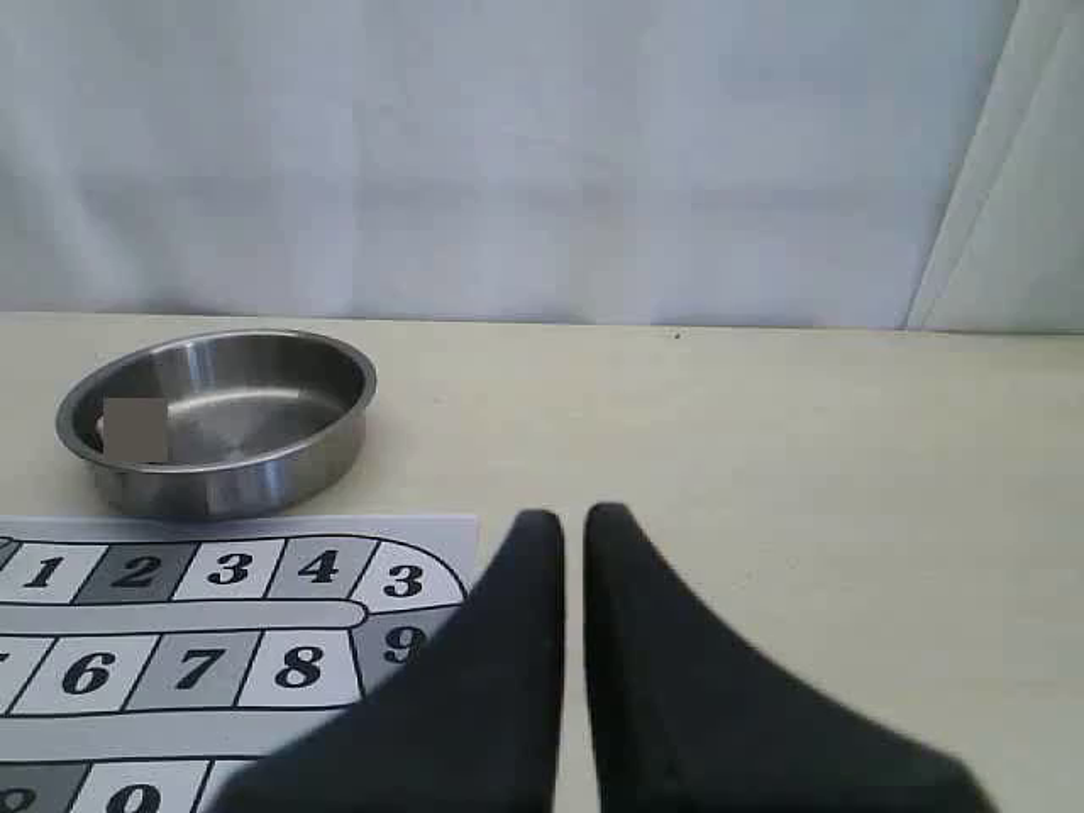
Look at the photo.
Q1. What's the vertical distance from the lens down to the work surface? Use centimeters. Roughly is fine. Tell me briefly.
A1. It's 29 cm up.

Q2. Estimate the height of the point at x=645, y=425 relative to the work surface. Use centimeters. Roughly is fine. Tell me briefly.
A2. It's 0 cm up.

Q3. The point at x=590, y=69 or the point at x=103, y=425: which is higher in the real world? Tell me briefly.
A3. The point at x=590, y=69 is higher.

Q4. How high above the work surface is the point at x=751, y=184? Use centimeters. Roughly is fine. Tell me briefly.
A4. It's 12 cm up.

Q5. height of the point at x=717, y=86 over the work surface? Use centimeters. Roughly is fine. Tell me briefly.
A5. Its height is 20 cm.

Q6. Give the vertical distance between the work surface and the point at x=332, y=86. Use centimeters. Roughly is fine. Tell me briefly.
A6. It's 19 cm up.

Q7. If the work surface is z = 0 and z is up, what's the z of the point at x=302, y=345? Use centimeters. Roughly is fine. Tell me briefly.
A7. It's 4 cm up.

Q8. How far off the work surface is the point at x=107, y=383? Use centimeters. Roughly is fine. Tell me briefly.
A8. It's 4 cm up.

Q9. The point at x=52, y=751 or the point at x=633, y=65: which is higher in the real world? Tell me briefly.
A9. The point at x=633, y=65 is higher.

